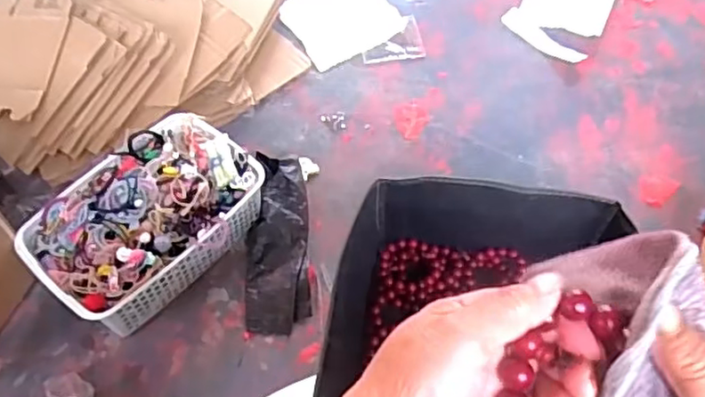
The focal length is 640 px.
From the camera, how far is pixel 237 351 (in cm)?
82.4

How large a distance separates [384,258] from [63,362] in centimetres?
43.7

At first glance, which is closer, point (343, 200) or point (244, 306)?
point (244, 306)

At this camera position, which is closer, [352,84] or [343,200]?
[343,200]

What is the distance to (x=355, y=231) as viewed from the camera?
737 mm

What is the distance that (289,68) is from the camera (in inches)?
44.13

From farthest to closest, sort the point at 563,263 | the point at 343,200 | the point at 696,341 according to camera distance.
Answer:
the point at 343,200 > the point at 563,263 > the point at 696,341

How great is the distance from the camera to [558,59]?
3.720ft

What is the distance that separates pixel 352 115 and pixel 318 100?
68 mm

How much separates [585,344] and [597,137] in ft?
2.69

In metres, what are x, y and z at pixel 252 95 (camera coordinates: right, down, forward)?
(-0.167, -0.171, 1.065)

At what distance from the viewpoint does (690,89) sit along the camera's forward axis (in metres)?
1.10

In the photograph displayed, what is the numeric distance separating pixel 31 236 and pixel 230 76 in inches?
15.20

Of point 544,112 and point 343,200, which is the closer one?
point 343,200

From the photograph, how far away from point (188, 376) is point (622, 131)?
766 millimetres

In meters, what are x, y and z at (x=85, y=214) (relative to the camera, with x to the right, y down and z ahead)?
(-0.334, 0.021, 0.801)

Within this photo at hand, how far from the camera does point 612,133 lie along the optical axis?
1.04 metres

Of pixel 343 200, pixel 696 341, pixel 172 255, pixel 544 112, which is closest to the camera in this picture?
pixel 696 341

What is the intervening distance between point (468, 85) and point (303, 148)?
312 millimetres

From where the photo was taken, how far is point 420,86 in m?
1.11

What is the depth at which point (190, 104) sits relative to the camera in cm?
99.9

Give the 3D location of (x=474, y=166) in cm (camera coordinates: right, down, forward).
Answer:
(19.0, -5.1, 99.9)

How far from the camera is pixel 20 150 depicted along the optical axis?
3.110 feet
